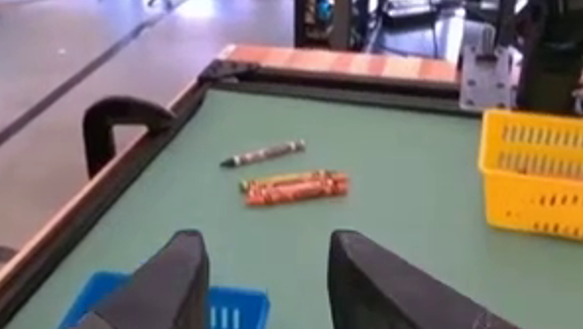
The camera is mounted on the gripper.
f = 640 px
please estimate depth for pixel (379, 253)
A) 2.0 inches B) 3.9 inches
B) 3.9 inches
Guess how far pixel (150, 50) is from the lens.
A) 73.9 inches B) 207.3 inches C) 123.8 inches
C) 123.8 inches
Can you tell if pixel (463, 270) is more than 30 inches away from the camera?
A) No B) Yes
A) No
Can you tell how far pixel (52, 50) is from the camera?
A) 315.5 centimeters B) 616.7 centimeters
A) 315.5 centimeters
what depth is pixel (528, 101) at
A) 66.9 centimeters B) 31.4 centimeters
A) 66.9 centimeters
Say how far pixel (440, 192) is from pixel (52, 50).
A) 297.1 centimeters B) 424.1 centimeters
A) 297.1 centimeters
